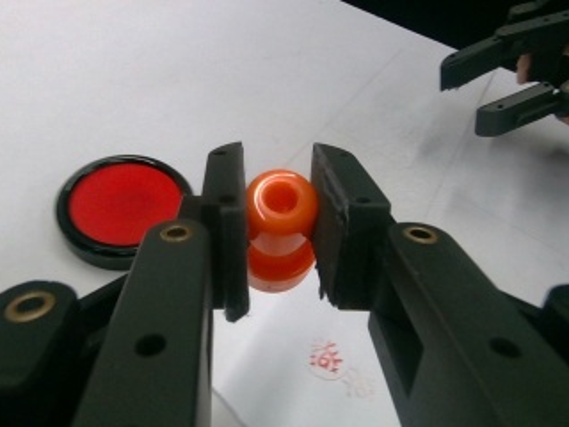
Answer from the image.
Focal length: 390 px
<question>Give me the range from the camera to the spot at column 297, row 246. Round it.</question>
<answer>about 10 centimetres</answer>
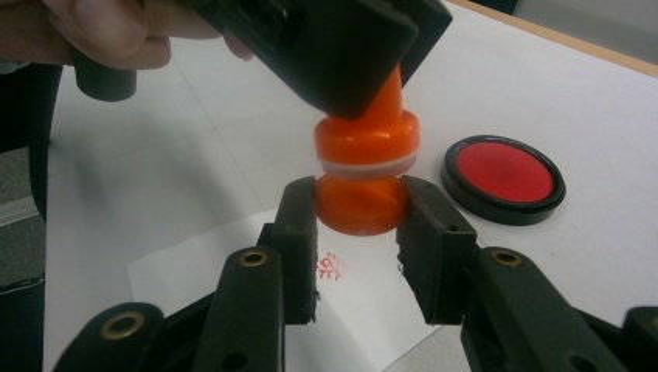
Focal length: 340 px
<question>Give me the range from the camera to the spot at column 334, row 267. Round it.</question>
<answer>about 17 centimetres</answer>
